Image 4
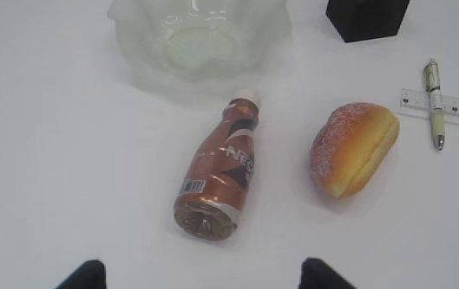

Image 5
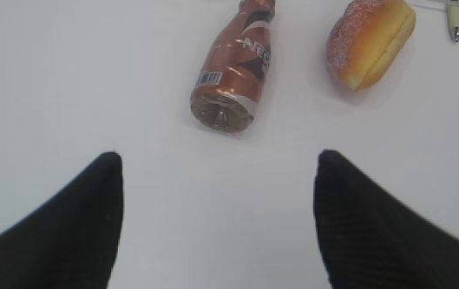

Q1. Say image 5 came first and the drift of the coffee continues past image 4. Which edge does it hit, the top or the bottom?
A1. the bottom

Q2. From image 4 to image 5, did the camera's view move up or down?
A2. down

